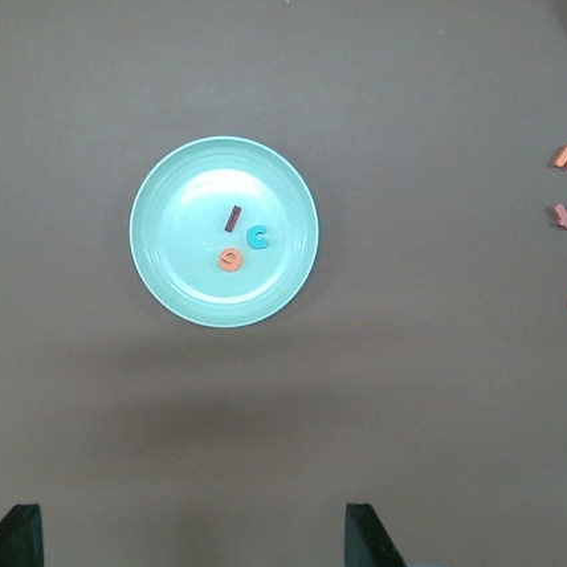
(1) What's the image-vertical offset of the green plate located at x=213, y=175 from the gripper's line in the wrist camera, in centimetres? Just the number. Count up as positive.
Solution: +18.3
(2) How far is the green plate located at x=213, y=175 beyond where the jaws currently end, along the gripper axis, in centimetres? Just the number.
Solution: 39.8
